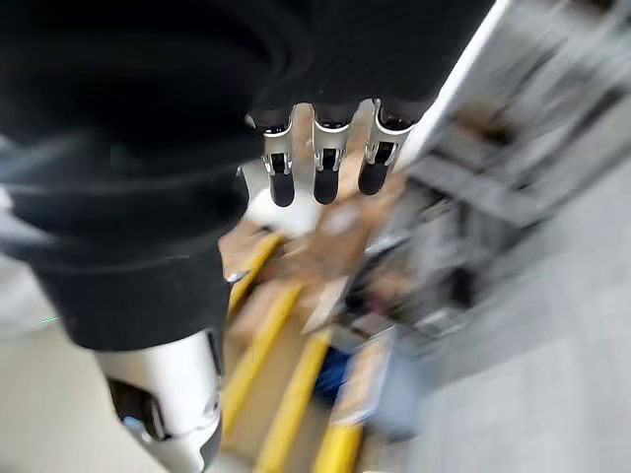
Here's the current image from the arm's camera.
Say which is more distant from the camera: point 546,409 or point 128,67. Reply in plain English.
For point 546,409 versus point 128,67, the deeper object is point 546,409.
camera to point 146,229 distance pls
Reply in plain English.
In this image, the depth of point 146,229 is roughly 6.6 cm.
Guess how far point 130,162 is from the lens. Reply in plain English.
The depth of point 130,162 is 5.0 cm.
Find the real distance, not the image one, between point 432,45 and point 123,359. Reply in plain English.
The Euclidean distance from point 432,45 to point 123,359 measures 12.4 cm.
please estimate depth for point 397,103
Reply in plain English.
Measured from the camera, point 397,103 is 9.3 cm away.
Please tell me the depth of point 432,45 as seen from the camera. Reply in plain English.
Point 432,45 is at a depth of 5.3 cm.
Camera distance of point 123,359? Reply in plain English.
In camera coordinates, point 123,359 has a depth of 10.2 cm.
